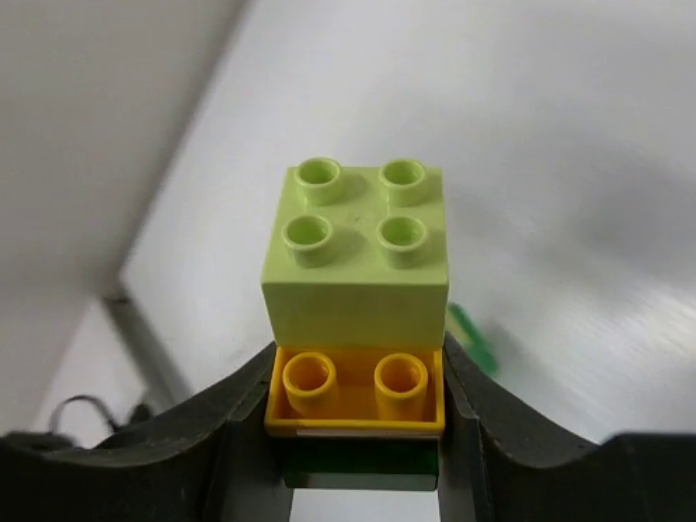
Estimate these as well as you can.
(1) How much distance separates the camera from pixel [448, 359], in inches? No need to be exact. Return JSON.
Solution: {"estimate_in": 5}
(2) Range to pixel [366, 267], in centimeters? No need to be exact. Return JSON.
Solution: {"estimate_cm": 10}
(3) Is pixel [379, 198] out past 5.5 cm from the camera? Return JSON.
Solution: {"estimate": true}
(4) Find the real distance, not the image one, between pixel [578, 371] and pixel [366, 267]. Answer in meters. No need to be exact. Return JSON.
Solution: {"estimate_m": 0.23}
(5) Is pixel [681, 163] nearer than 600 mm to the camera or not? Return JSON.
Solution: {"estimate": true}
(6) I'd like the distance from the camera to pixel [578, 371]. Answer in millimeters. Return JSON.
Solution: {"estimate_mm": 292}
